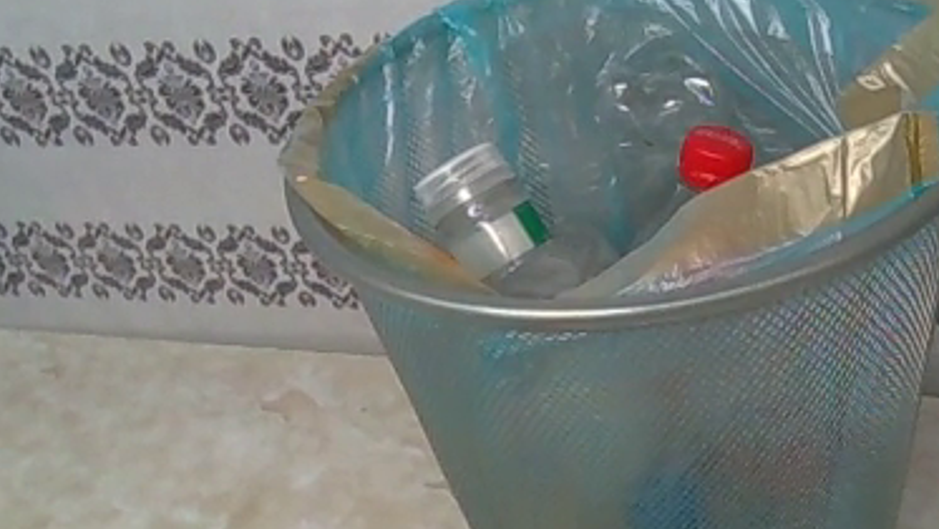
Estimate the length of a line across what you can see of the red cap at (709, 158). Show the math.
True size ≈ 2.9 cm
Opposite edges: (680, 158), (751, 158)
Apparent size = 751 - 680 = 71 px
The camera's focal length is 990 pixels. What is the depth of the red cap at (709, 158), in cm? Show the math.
Distance from the camera = focal length · true size / apparent size = 990 · 2.9 / 71 = 40.4 cm
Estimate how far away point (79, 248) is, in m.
0.729
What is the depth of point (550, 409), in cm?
31.4
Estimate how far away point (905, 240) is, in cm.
29.5
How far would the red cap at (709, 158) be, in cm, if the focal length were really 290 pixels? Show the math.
Distance from the camera = focal length · true size / apparent size = 290 · 2.9 / 71 = 11.8 cm
